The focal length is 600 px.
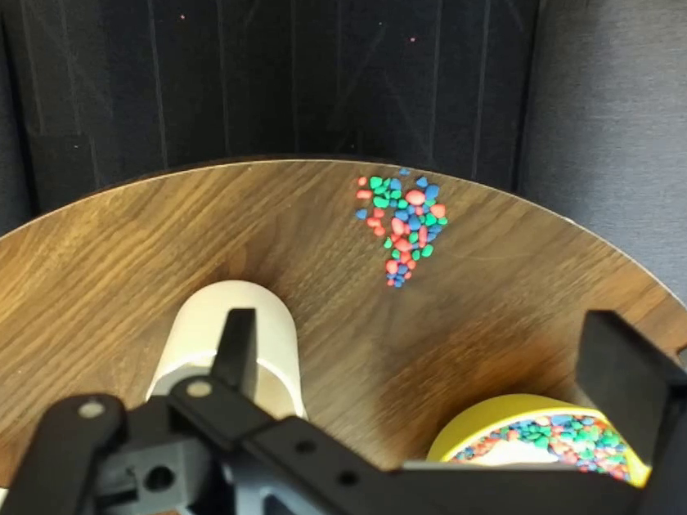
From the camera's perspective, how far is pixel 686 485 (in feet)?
0.28

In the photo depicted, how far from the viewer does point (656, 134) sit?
3.457 ft

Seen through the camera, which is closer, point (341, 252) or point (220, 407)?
point (220, 407)

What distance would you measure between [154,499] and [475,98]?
1.35 meters

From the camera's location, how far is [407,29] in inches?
51.27

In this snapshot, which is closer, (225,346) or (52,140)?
(225,346)

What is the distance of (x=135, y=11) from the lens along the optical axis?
1.23 metres

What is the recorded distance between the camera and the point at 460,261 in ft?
1.29

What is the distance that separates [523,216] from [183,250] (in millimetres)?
215

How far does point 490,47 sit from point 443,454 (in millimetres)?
1145

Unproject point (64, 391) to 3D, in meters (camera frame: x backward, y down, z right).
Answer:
(-0.392, 0.091, -0.188)

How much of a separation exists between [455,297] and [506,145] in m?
1.08

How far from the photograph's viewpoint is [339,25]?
128.5 cm

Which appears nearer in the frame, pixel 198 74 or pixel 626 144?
pixel 626 144

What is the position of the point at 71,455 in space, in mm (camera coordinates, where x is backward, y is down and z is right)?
(-92, 31, -43)

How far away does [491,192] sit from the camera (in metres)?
0.38

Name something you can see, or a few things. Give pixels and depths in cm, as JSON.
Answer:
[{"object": "bowl", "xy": [478, 415], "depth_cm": 39.4}]

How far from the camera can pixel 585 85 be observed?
3.531ft
